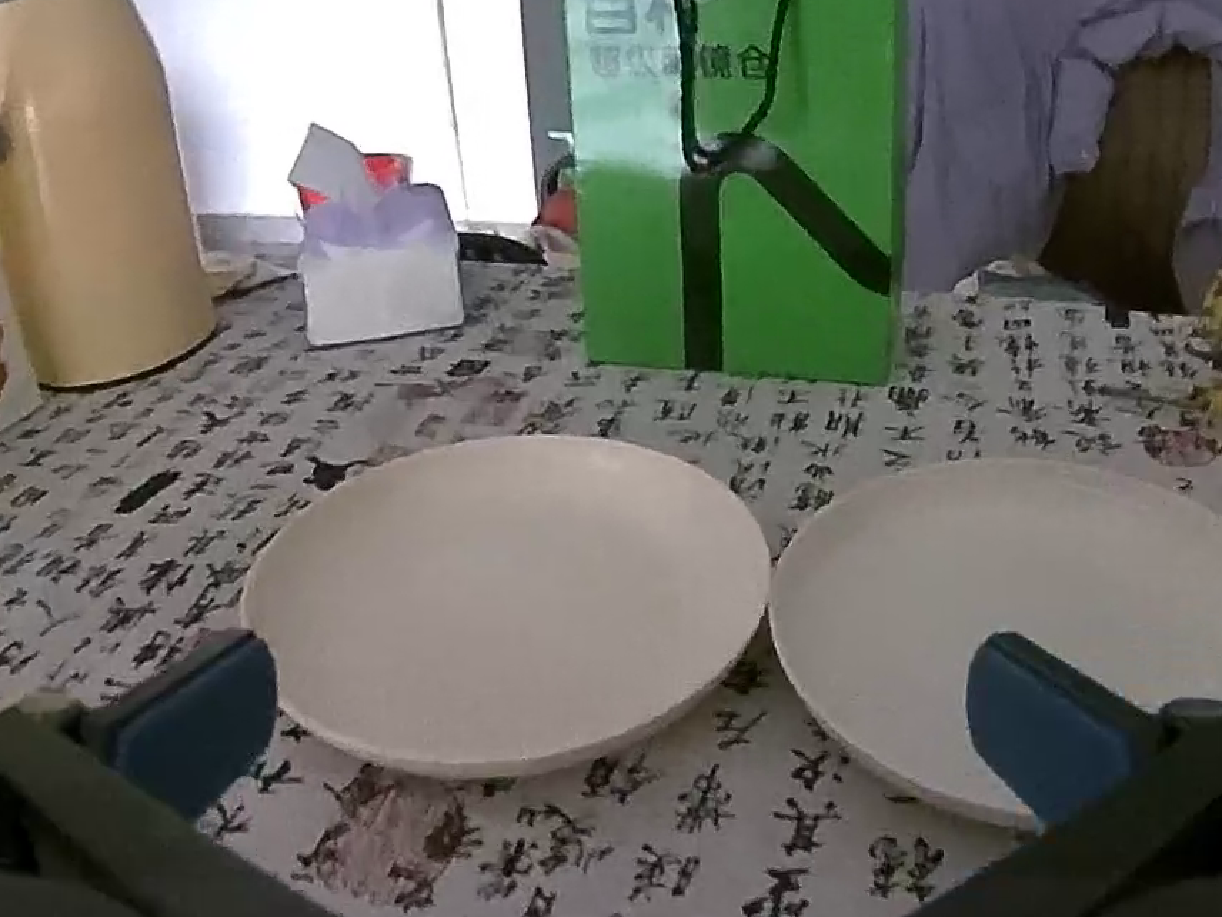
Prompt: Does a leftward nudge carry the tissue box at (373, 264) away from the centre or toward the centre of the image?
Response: away from the centre

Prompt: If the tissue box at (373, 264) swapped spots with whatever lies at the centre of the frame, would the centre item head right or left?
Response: left

